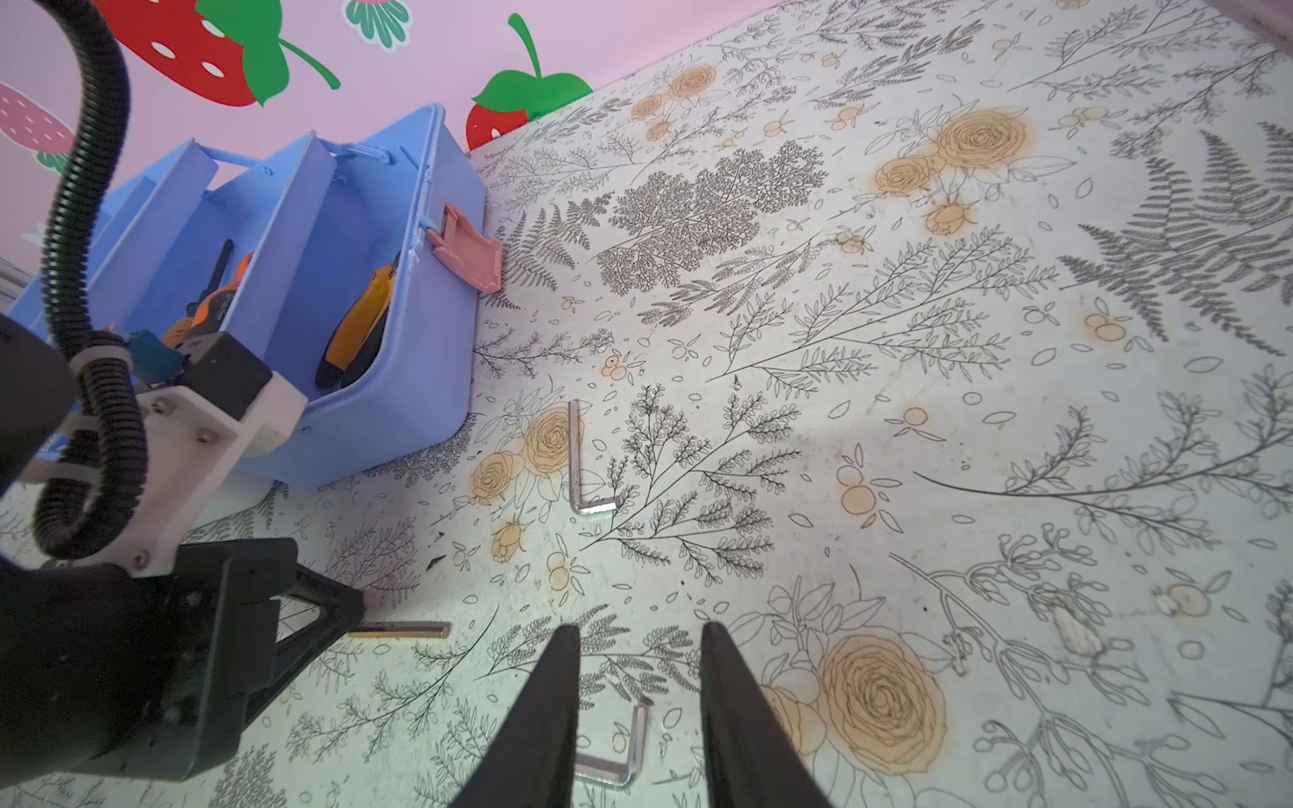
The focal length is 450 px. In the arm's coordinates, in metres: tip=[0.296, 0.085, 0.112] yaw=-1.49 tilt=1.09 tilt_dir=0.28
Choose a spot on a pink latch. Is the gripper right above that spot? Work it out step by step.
Pink latch: at (469, 254)
Where the gripper would land: (729, 678)
Error right in the picture ≈ -0.150 m
Error up in the picture ≈ 0.250 m
Picture right, in the arm's axes = (cos(yaw), sin(yaw)) = (cos(-1.49), sin(-1.49)) = (0.081, -0.997)
Picture up, in the arm's axes = (-sin(yaw), cos(yaw)) = (0.997, 0.081)
Move = error right × picture right + error up × picture up = -0.150 × (0.081, -0.997) + 0.250 × (0.997, 0.081) = (0.237, 0.170) m
Goal = tip + move = (0.296, 0.085) + (0.237, 0.170) = (0.533, 0.255) m
Distance to move = √(0.237² + 0.170²) = 0.292 m
Lined up (within 0.02 m)? 0.292 ≥ 0.02, so no
